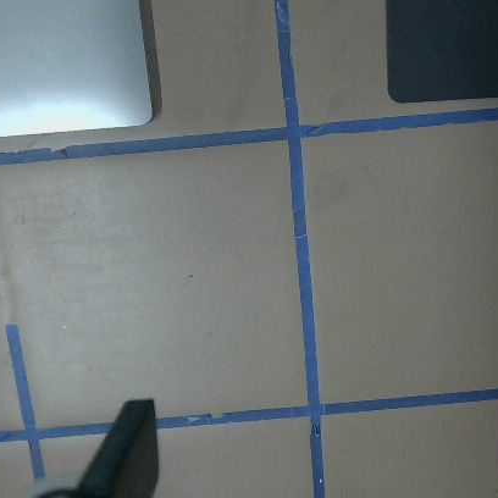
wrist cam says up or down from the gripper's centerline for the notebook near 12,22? up
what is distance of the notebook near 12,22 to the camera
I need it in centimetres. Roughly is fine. 42 centimeters
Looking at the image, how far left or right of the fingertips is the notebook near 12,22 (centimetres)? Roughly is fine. left 21 centimeters
